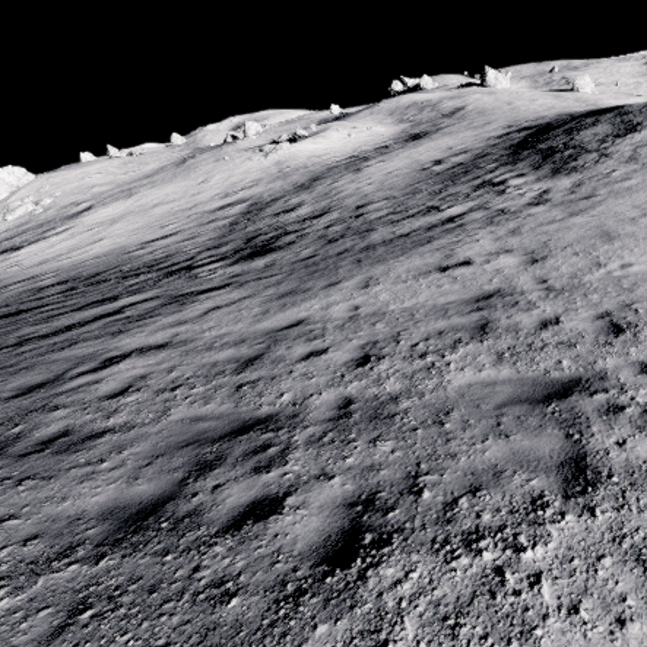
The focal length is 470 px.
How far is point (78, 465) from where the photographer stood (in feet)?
19.8

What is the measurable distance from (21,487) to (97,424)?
5.35ft

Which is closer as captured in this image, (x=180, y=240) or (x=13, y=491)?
(x=13, y=491)

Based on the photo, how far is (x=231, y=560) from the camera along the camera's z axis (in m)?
3.83

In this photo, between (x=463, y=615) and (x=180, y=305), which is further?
(x=180, y=305)

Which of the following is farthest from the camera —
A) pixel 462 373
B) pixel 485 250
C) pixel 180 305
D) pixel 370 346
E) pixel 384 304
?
pixel 180 305

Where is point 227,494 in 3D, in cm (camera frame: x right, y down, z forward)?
(-94, 171, 479)

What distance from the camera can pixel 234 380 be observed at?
7928 mm

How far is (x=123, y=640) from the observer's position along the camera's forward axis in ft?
10.8

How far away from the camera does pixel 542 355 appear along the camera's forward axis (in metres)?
6.72

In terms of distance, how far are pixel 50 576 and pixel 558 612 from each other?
394 cm

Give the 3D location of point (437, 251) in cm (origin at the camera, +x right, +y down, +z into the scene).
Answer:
(324, -202, 1287)

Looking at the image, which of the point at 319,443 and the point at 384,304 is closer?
the point at 319,443

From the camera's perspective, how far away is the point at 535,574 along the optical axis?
312 cm

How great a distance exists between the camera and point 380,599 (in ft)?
10.3

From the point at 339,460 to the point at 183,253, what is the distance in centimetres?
1867

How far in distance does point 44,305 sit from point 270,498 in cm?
1624

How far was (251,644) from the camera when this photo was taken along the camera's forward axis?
302 cm

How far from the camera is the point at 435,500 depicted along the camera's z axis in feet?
13.3

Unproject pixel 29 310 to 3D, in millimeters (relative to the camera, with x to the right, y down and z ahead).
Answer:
(-10014, -458, 17442)

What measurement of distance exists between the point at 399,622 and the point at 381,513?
1.11 m

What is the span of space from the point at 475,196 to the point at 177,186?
28.3 m

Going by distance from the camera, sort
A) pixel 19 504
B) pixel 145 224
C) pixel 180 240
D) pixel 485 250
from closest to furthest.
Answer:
pixel 19 504 < pixel 485 250 < pixel 180 240 < pixel 145 224
